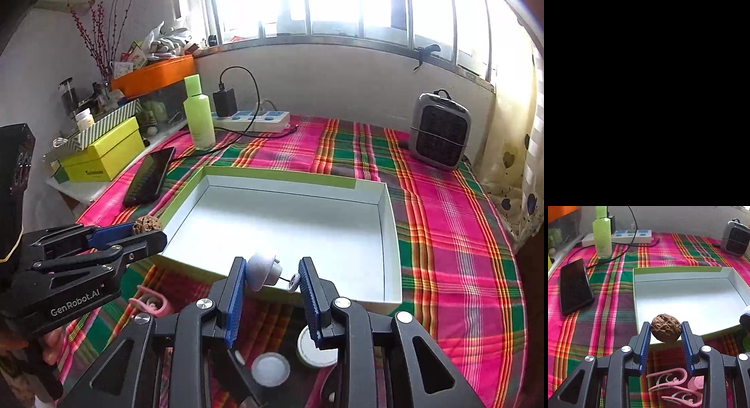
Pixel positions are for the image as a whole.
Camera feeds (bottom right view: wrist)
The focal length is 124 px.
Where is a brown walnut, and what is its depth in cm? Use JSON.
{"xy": [666, 330], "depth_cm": 10.6}
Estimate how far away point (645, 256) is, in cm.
31.4
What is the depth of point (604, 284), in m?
0.234
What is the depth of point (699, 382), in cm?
11.4
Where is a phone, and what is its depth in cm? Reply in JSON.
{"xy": [574, 286], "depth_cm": 20.6}
